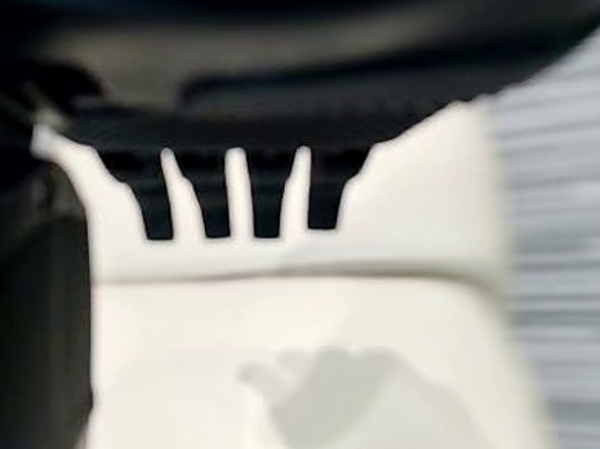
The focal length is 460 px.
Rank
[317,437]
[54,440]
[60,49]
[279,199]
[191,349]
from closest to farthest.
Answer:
1. [60,49]
2. [54,440]
3. [279,199]
4. [317,437]
5. [191,349]

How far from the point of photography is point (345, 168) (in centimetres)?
12.1

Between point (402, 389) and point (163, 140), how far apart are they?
0.822 ft

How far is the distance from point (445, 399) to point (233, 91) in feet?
0.86

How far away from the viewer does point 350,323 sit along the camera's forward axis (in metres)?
0.32

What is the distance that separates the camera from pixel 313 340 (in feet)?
1.05

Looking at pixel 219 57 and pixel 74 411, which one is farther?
pixel 74 411

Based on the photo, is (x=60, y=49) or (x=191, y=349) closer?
(x=60, y=49)

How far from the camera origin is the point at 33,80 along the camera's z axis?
2.09 inches

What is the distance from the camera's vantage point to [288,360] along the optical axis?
12.41 inches

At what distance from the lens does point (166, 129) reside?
0.07 m

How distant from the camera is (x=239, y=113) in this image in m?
0.07

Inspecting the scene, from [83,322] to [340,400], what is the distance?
23.9 cm

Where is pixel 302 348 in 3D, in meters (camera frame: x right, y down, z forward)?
(0.001, 0.085, 0.319)

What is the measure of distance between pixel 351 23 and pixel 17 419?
7.0 cm

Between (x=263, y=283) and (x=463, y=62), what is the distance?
0.32 meters

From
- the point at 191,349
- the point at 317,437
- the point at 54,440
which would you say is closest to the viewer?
the point at 54,440

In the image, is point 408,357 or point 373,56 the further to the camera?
point 408,357

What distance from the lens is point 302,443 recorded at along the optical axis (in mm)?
276

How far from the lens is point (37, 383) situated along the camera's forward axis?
67 millimetres

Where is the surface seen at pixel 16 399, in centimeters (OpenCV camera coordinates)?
(-4.1, 2.5, 6.4)

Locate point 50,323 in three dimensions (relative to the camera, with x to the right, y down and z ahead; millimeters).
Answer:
(-38, 15, 68)
